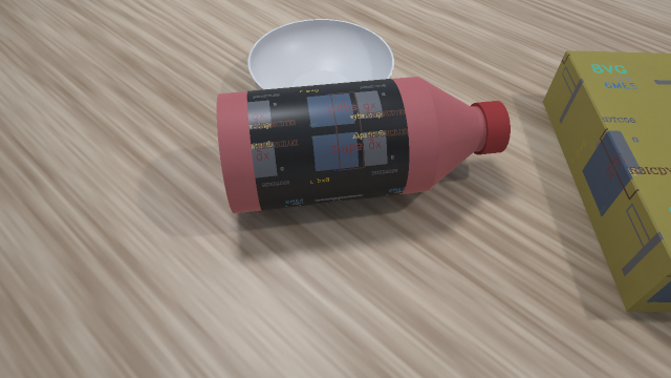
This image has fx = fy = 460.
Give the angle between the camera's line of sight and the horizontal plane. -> 50 degrees
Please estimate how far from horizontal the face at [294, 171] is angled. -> 66 degrees
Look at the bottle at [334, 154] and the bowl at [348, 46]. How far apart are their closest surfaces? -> 0.004 m
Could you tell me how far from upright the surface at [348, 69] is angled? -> 63 degrees
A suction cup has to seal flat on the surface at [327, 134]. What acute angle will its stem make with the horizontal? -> 53 degrees
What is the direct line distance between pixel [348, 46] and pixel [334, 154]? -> 0.154 m
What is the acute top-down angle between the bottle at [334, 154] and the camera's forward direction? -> 80 degrees
